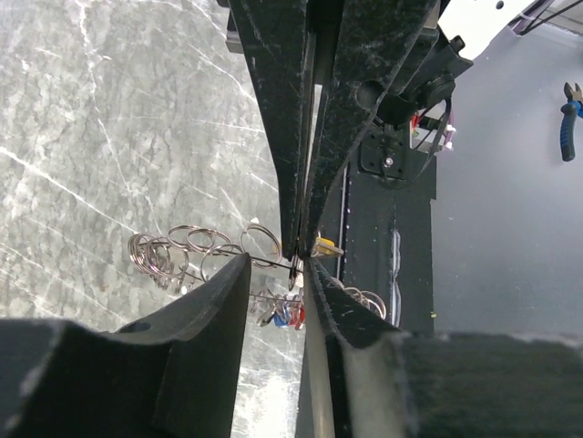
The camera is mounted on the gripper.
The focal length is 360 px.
Q1. Please tell me the depth of the spot at pixel (434, 93) as seen from the camera.
A1. 370 mm.

Q2. Need to know the nearer one: the spot at pixel (74, 135) or the spot at pixel (290, 114).
A2. The spot at pixel (290, 114).

Q3. does the camera sit more than 1000 mm from the spot at pixel (516, 159)
A3. No.

Q4. farther from camera: the spot at pixel (324, 46) or the spot at pixel (32, 212)?
A4. The spot at pixel (32, 212).

Q5. Need depth of the spot at pixel (289, 39) from the camera.
A5. 89 mm.

Q6. distance the spot at pixel (434, 93) and the spot at pixel (32, 212)
A6. 426 mm.

